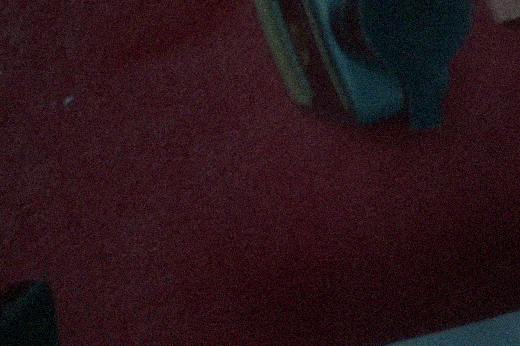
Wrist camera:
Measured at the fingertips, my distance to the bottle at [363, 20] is 87 mm.
